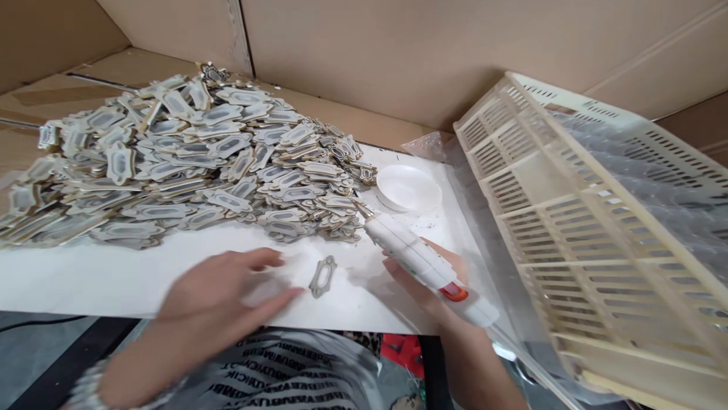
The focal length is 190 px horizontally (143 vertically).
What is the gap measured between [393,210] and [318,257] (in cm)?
16.2

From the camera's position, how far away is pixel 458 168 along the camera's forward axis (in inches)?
17.47

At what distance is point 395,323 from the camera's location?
229 millimetres

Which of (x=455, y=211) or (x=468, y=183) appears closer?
(x=455, y=211)

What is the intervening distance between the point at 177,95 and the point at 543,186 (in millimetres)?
475

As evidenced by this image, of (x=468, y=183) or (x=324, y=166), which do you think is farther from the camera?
(x=468, y=183)

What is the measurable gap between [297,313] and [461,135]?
0.517 m

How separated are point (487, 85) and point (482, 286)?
0.530 meters

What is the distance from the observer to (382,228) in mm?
134

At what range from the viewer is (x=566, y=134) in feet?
0.801

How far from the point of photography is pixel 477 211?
38.7cm

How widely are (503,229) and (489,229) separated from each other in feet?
0.215

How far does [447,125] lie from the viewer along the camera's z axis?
512 millimetres

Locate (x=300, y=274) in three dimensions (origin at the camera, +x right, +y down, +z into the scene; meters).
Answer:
(-0.079, 0.114, 0.224)

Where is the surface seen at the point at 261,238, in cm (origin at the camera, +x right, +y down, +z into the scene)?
(-13.3, 5.7, 23.0)

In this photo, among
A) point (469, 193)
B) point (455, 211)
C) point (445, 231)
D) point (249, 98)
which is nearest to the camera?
point (249, 98)

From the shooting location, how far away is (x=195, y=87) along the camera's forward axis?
190mm

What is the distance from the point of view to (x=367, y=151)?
0.396m

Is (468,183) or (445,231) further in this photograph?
(468,183)

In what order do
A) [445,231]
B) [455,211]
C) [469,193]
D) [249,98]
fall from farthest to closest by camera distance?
[469,193] → [455,211] → [445,231] → [249,98]

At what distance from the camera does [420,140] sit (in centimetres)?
43.6

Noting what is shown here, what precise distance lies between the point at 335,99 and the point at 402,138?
216 millimetres

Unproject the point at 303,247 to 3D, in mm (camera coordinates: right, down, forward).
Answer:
(-82, 76, 244)
